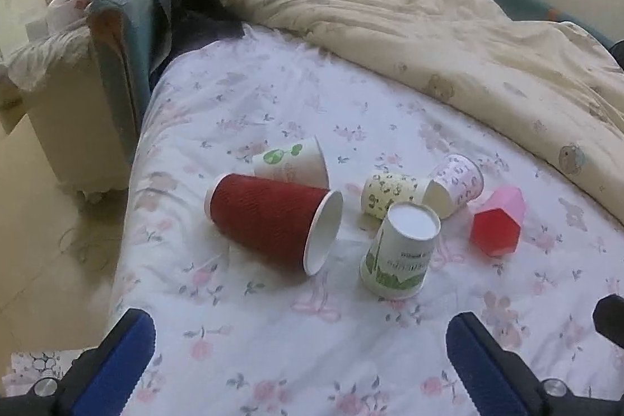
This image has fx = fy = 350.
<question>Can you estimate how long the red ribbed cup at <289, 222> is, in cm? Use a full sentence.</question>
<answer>The overall length of the red ribbed cup at <289, 222> works out to 13.7 cm.</answer>
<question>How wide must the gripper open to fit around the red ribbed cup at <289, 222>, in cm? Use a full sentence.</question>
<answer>Measured across, the red ribbed cup at <289, 222> comes to 7.3 cm.</answer>
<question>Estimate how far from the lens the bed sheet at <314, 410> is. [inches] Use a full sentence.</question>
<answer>The bed sheet at <314, 410> appears at a camera distance of 9.6 in.</answer>
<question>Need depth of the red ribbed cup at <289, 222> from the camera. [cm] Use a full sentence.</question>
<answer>In camera coordinates, the red ribbed cup at <289, 222> has a depth of 30.4 cm.</answer>
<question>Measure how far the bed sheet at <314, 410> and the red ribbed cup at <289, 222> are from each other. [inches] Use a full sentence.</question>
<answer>The bed sheet at <314, 410> and the red ribbed cup at <289, 222> sit about 6.3 in from each other.</answer>
